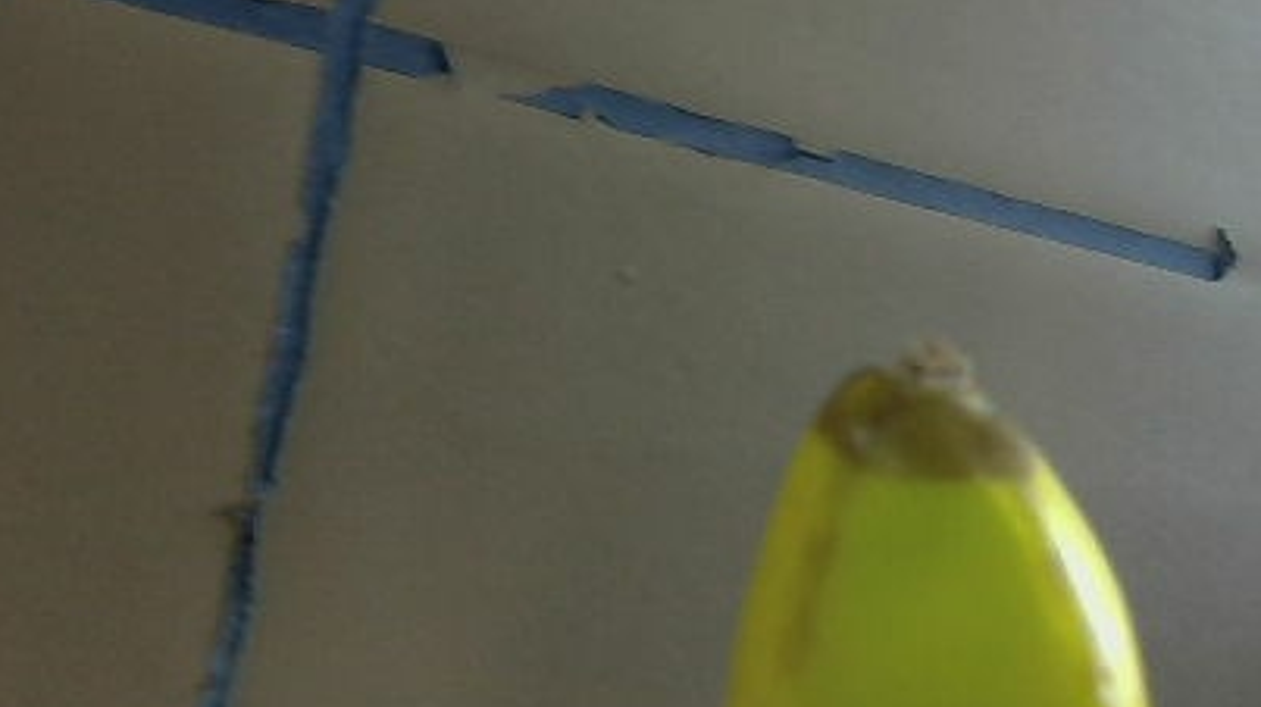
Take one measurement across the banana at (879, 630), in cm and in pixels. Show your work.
Physical span ~ 4.7 cm
Edge pixels: (740, 630), (1131, 630)
Span in the image = 1131 - 740 = 391 px
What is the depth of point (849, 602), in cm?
16.7
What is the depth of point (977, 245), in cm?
44.2
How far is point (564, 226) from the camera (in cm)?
36.7
